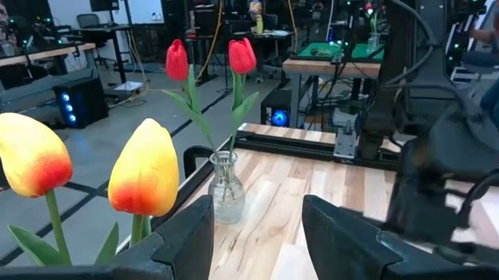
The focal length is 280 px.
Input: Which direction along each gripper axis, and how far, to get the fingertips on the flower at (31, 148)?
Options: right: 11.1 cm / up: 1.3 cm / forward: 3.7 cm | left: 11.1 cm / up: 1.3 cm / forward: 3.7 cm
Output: left: 11.1 cm / up: 1.3 cm / forward: 3.7 cm
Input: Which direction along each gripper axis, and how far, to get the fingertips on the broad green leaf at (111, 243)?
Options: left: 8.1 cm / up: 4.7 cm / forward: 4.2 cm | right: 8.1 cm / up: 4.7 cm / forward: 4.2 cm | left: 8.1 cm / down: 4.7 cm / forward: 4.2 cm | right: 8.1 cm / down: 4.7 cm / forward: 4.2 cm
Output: left: 8.1 cm / down: 4.7 cm / forward: 4.2 cm
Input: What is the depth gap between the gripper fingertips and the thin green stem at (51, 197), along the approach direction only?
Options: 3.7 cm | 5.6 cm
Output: 3.7 cm
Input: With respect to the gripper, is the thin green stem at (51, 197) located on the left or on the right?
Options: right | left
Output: left
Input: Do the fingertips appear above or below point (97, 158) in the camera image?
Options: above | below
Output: below
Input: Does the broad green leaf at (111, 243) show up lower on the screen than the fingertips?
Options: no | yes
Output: yes
